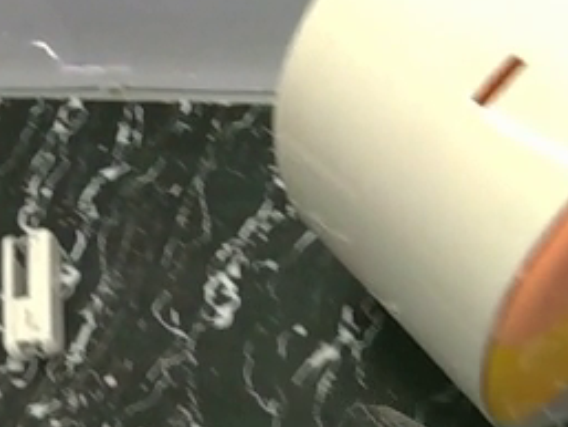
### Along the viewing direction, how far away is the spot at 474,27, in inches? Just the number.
15.0

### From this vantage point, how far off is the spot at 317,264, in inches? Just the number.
24.4

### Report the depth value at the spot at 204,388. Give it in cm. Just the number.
57.8

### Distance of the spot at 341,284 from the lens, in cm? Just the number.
60.6

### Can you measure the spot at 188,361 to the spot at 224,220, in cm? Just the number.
11.8

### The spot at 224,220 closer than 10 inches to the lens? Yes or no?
No

